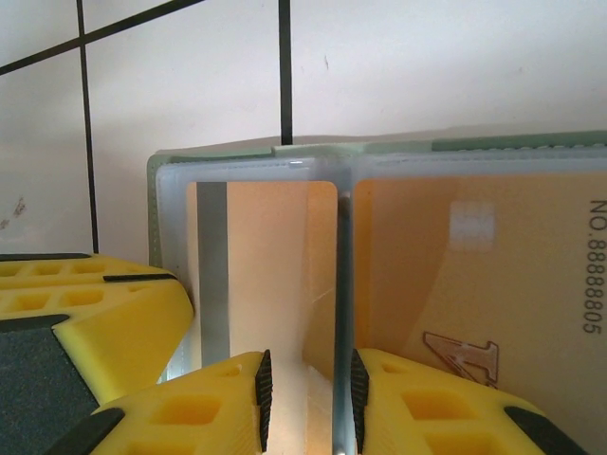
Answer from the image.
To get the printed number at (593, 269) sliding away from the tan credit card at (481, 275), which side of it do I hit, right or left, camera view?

left

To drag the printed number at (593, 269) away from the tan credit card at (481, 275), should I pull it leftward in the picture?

no

